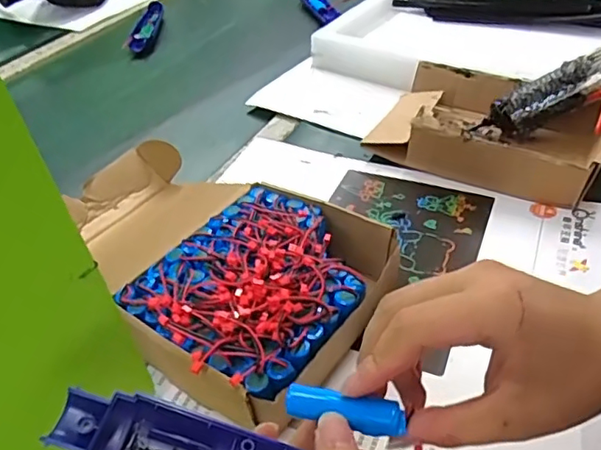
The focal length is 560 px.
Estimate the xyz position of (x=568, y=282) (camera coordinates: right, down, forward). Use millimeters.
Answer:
(209, 45, 438)

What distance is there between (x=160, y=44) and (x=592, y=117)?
1.996ft

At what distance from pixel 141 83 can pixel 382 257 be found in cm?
49.1

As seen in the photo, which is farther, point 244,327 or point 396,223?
point 396,223

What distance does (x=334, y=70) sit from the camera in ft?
2.406

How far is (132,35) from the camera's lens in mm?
817

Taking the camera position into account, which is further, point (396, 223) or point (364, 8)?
point (364, 8)

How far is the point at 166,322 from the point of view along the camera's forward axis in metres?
0.346

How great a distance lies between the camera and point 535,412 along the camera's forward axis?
0.788 ft

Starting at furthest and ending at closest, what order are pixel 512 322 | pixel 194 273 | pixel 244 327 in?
pixel 194 273 → pixel 244 327 → pixel 512 322

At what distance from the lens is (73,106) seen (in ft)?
2.294

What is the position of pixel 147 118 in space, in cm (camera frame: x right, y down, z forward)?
(-19.1, -13.4, 70.3)

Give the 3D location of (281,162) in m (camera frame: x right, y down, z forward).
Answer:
(-0.020, -0.066, 0.590)

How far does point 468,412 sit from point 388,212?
0.284 meters

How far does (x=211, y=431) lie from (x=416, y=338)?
103 millimetres

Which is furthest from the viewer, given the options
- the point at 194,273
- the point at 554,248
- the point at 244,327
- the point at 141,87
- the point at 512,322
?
the point at 141,87

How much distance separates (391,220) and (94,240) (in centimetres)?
26.6

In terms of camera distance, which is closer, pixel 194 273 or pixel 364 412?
pixel 364 412

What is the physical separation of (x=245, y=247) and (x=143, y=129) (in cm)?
34.3

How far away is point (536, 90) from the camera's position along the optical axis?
1.837 ft

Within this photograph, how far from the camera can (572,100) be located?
54.2 cm

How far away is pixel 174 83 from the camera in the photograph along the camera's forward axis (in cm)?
76.9

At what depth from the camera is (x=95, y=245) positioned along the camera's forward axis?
1.611 feet
